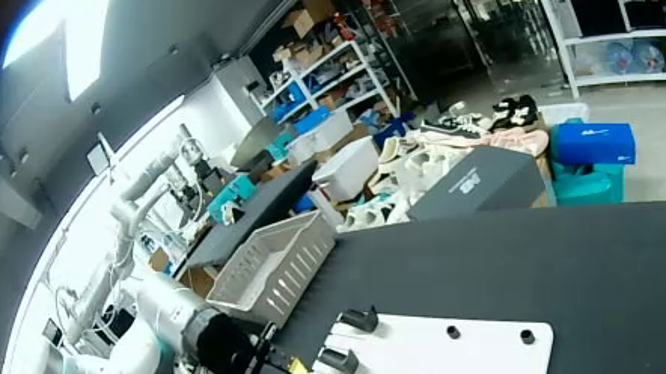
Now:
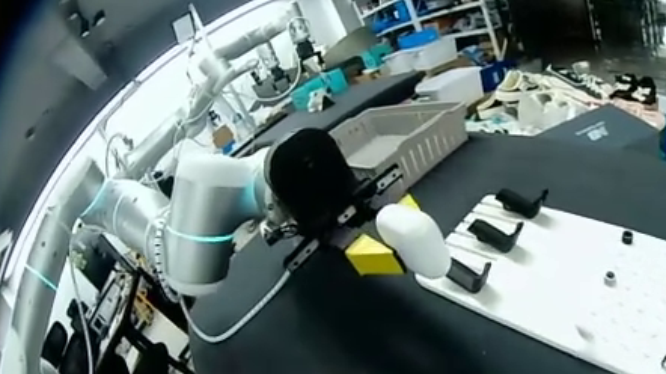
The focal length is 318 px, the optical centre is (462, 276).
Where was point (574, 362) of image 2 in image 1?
out of view
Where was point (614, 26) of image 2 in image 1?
[501, 45]
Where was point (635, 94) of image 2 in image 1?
[513, 119]
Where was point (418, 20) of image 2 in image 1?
[312, 98]
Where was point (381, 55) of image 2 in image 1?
[285, 143]
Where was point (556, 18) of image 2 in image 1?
[443, 57]
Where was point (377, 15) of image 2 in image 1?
[275, 102]
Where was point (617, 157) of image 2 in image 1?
[459, 226]
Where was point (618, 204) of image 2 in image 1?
[454, 287]
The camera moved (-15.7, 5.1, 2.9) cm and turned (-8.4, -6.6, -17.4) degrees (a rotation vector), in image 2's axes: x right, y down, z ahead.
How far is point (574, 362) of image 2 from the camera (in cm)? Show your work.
In image 1: out of view, so can't triangulate
Estimated depth ≈ 25.5 cm
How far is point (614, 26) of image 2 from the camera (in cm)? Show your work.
In image 1: (501, 45)
Lens distortion: too large to triangulate
Estimated depth ≈ 305.1 cm
